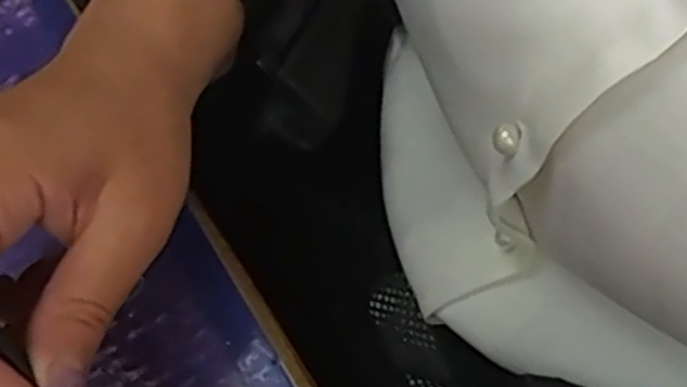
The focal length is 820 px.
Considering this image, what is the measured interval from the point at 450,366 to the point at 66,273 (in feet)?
0.654

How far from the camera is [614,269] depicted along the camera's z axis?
0.230m

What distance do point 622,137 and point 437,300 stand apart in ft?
0.424

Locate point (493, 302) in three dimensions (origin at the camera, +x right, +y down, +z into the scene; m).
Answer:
(0.057, 0.042, 0.311)

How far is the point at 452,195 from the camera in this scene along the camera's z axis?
1.073ft

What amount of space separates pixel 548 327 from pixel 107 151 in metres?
0.172

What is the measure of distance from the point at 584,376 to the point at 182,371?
0.145m

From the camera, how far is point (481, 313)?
1.029ft

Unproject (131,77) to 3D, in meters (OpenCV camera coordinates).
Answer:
(-0.062, -0.033, 0.246)

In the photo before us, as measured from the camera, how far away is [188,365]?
0.938 feet

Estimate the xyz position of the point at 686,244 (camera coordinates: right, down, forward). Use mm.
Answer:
(84, 13, 201)

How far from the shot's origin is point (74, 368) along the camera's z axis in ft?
0.692

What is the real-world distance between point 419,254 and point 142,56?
138 millimetres

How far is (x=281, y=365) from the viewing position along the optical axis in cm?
28.4

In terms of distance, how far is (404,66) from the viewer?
343 mm

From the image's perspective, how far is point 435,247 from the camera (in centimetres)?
32.9

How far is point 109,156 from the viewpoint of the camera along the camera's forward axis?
22.3 cm

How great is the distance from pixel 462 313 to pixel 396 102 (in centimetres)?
9.2
